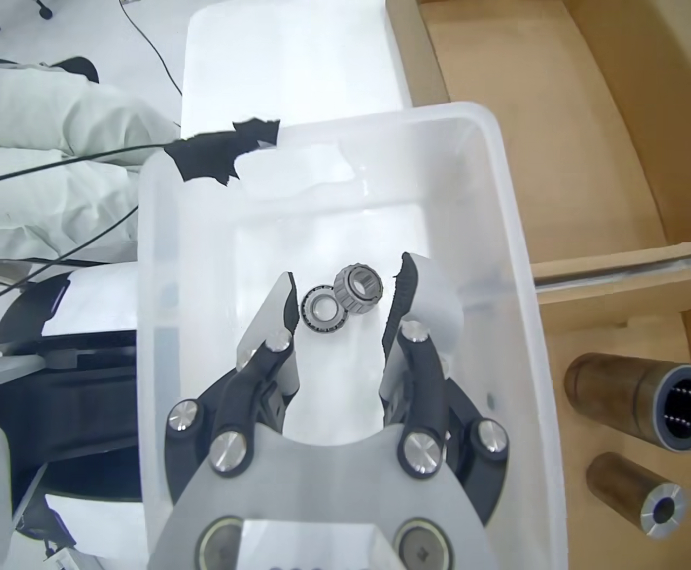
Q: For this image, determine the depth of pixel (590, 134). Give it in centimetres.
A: About 21.1 cm.
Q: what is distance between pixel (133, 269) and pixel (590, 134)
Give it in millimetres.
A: About 697 mm.
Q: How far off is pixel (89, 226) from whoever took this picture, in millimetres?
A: About 420 mm.
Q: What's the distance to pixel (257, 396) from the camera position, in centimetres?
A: About 7.2 cm.
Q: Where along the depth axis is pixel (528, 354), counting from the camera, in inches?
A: About 4.4 in.
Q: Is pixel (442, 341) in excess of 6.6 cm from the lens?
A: Yep.
